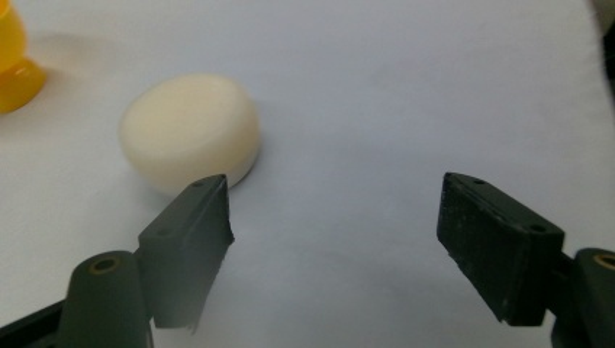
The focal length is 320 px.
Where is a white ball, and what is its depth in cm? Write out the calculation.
Pixel: (189, 126)
Edges: (120, 144), (256, 123)
Size in pixels = sqrt((256 - 120)^2 + (144 - 123)^2) = 138 px
Real size ≈ 6.4 cm
Depth = focal length * real size / size in pixels = 320 * 6.4 / 138 = 14.8 cm
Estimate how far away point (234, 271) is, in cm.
14.0
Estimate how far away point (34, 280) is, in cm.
14.5
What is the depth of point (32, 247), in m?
0.155
